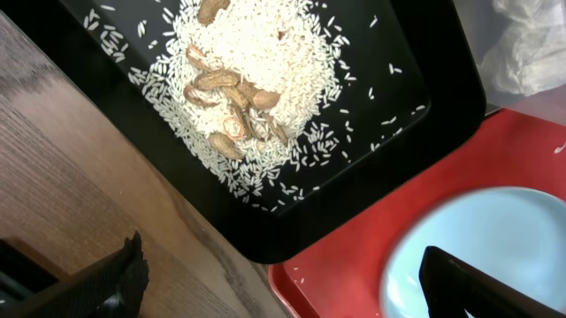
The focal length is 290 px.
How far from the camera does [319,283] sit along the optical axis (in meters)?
0.27

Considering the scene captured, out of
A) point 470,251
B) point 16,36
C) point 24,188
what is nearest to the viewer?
point 16,36

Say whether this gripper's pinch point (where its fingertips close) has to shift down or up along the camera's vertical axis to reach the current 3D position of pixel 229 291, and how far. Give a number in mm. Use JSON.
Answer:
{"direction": "down", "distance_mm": 84}

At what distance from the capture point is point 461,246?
0.27 metres

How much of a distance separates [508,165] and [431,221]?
0.08m

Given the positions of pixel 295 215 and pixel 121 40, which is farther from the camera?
pixel 295 215

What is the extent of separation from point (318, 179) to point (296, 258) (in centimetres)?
7.7

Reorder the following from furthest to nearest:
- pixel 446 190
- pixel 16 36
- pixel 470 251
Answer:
pixel 470 251 → pixel 446 190 → pixel 16 36

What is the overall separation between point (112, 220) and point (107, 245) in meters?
0.02

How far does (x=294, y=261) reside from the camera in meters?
0.25

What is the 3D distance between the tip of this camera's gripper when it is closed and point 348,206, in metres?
0.12

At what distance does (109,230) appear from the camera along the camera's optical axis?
21.8 centimetres

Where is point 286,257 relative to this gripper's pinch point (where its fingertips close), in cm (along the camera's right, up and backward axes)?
(0.3, -3.4, -10.5)

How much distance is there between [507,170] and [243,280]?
0.25 m

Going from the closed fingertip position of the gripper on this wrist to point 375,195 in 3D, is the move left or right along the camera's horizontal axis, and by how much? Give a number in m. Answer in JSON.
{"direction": "right", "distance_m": 0.066}

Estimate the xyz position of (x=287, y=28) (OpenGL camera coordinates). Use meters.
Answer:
(0.003, 0.082, -0.178)

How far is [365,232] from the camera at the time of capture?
9.86 inches

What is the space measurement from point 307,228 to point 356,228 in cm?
5.9

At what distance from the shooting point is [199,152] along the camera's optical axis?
20.3 centimetres

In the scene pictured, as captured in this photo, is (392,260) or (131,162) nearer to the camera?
(131,162)

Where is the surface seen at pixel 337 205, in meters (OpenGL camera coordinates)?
(0.040, -0.033, -0.211)

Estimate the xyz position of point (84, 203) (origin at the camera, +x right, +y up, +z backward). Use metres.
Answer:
(-0.145, -0.032, -0.207)

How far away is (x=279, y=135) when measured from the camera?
0.20m

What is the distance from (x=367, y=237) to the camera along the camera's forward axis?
0.830ft

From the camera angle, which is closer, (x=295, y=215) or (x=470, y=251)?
(x=295, y=215)

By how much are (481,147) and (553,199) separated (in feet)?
0.27

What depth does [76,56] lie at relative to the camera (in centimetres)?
15.3
